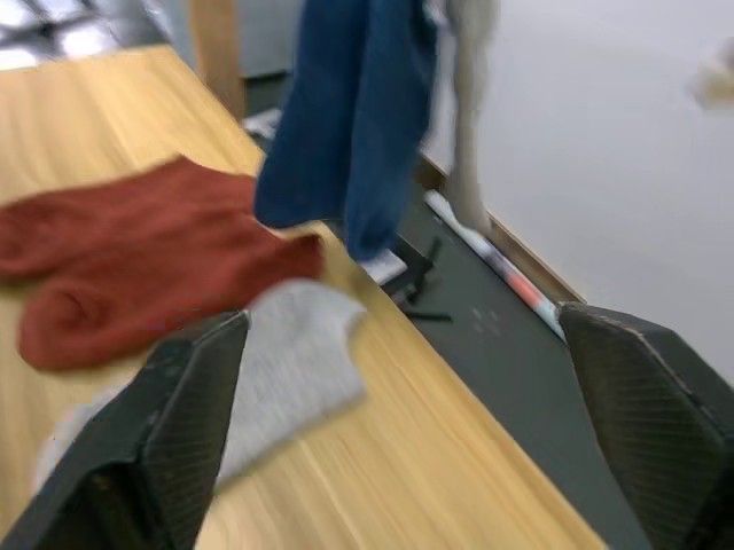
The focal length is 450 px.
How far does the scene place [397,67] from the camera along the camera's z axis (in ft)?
0.660

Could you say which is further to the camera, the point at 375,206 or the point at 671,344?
the point at 375,206

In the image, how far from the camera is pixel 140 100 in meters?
0.426

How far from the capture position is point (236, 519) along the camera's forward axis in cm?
20.7

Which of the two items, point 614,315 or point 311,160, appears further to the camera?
point 311,160

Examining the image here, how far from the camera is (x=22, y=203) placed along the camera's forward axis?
301mm

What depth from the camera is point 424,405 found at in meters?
0.250

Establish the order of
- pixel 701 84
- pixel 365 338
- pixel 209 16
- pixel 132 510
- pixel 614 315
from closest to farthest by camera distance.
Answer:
pixel 132 510, pixel 614 315, pixel 365 338, pixel 209 16, pixel 701 84

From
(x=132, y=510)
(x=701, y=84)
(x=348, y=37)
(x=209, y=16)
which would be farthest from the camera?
(x=701, y=84)

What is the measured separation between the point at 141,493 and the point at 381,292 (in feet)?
0.805

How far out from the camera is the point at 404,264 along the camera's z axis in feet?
3.668

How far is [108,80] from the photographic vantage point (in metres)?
0.442

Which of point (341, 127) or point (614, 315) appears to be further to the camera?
point (341, 127)

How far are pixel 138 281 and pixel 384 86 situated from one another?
190mm

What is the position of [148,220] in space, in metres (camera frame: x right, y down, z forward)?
(-0.153, -0.037, 0.313)

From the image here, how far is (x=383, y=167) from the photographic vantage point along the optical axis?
238 mm

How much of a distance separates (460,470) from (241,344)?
17.4 centimetres

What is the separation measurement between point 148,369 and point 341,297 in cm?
21.4

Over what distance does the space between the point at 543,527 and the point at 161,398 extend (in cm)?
22.0

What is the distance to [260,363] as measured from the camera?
25.0 centimetres

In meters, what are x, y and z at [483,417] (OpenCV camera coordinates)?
(0.064, 0.080, 0.247)

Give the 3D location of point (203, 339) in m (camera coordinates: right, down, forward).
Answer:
(-0.029, 0.012, 0.079)

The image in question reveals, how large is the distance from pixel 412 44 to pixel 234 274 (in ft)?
0.549
